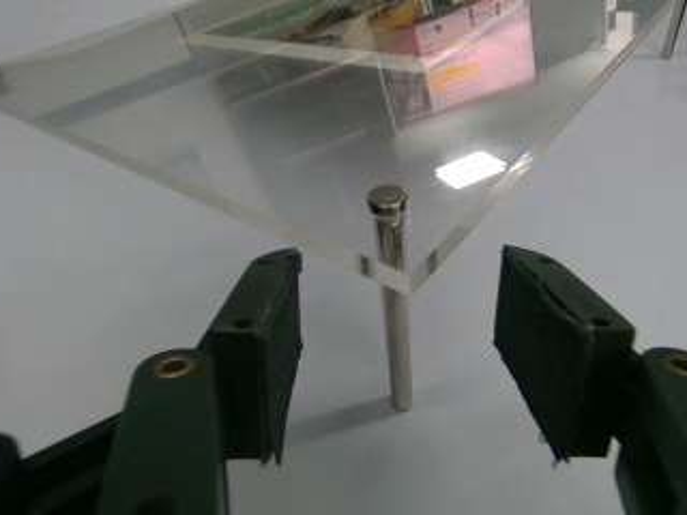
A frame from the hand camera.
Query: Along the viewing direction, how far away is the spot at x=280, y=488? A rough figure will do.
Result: About 0.12 m.
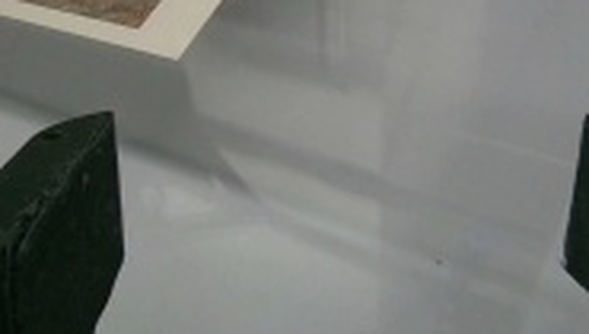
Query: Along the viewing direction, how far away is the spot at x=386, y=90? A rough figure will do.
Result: About 0.17 m.
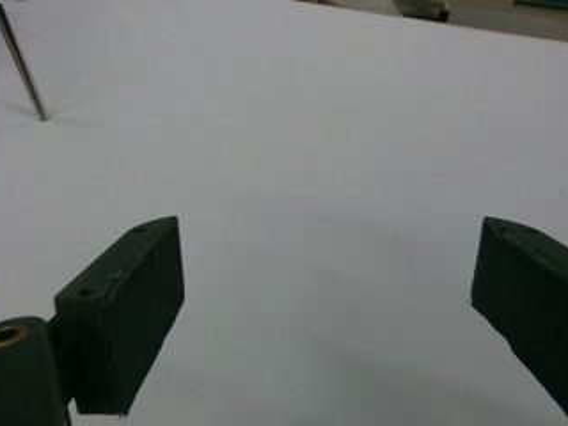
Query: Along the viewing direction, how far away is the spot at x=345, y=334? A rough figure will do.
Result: About 0.14 m.
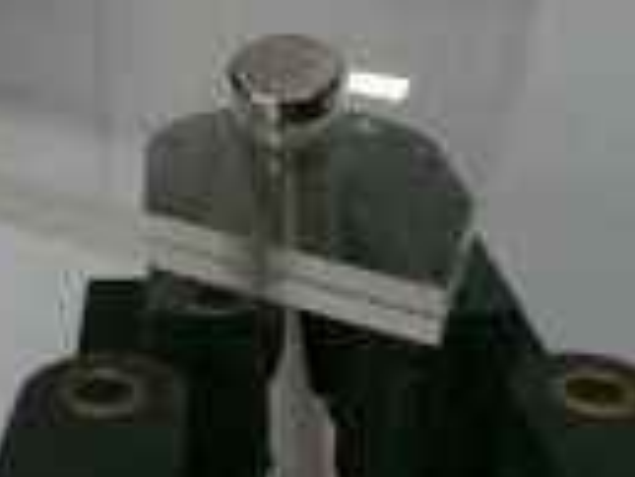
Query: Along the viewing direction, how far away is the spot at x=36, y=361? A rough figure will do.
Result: About 0.14 m.
